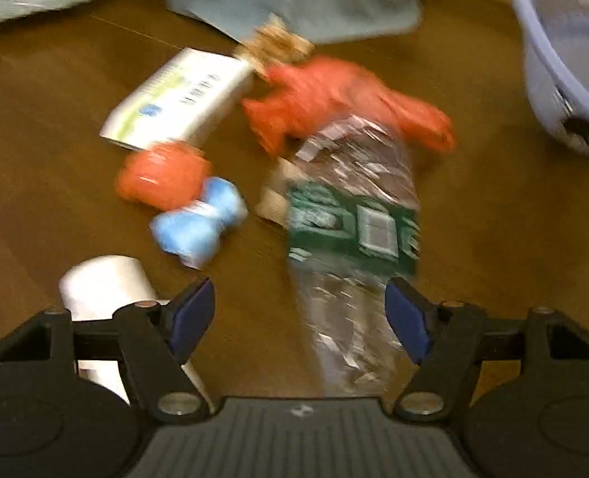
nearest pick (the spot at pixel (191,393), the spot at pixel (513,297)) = The spot at pixel (191,393).
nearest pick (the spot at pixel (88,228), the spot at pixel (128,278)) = The spot at pixel (128,278).
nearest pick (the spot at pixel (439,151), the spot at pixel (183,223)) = The spot at pixel (183,223).
